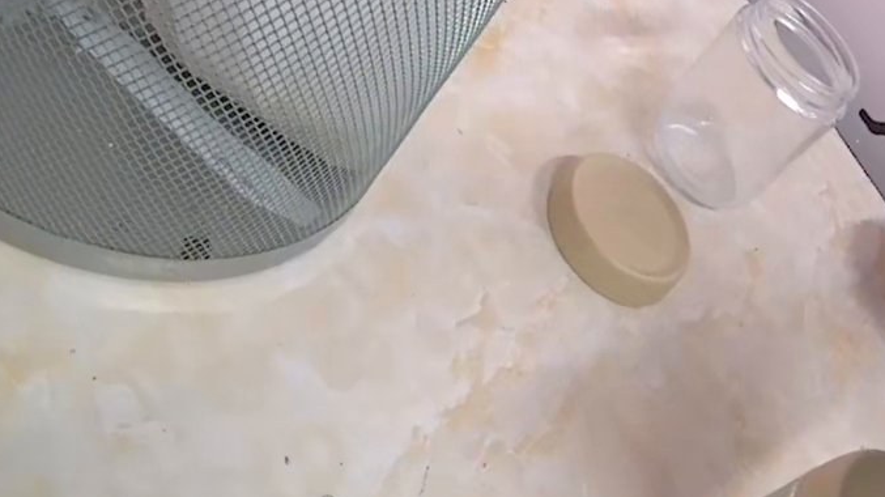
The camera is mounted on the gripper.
* **the loose lid width across:** 9.0 cm.
